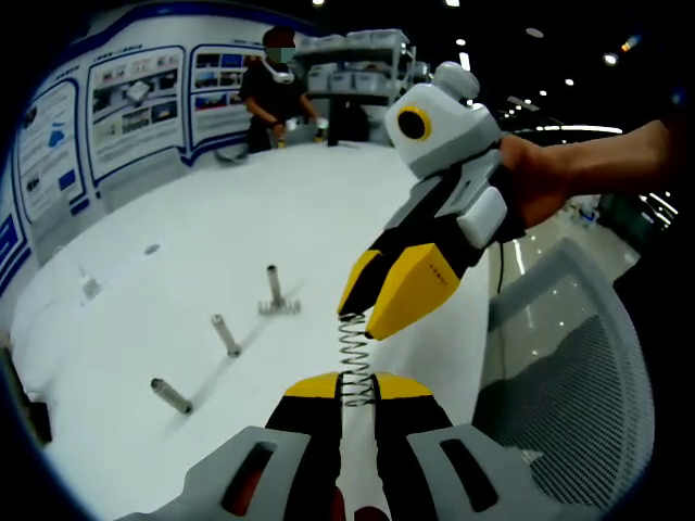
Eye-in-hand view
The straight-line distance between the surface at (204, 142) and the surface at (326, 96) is 1.41 m.
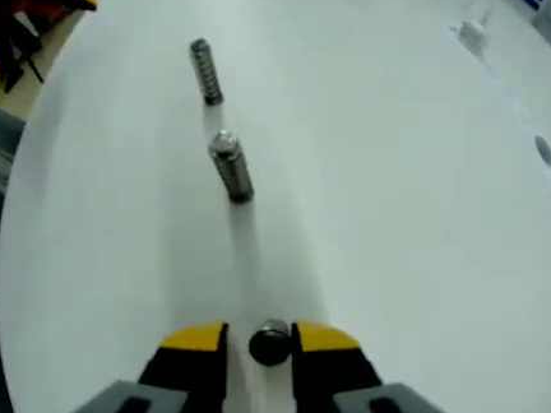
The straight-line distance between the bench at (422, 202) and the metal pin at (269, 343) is 0.14 m.
